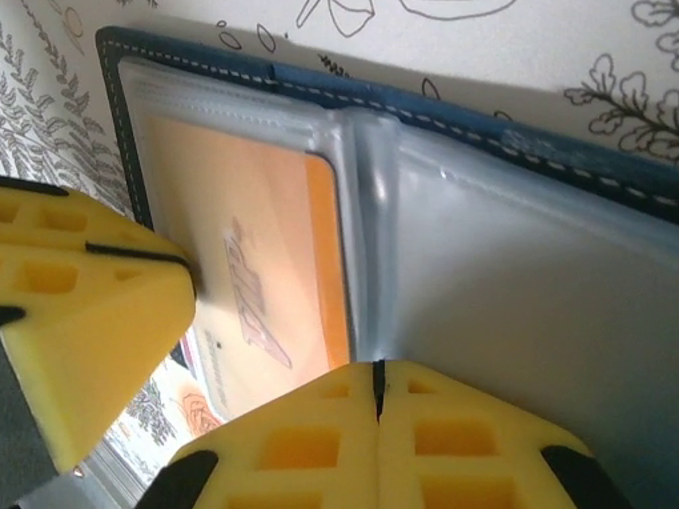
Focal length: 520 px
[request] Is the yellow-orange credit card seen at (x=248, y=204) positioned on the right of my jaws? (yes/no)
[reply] no
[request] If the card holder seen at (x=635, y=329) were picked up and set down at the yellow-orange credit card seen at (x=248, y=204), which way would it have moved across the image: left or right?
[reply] left
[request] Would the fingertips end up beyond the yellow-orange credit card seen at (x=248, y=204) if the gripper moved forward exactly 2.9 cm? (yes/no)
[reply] yes
